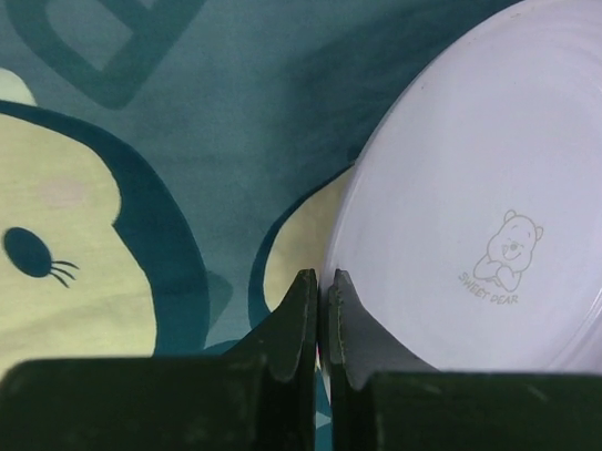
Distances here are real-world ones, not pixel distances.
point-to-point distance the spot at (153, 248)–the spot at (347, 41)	10.1 cm
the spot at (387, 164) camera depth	14.4 cm
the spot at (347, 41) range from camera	14.8 cm
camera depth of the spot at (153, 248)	16.1 cm
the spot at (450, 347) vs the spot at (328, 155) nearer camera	The spot at (328, 155)
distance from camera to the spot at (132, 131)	14.5 cm
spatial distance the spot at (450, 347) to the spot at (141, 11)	17.7 cm
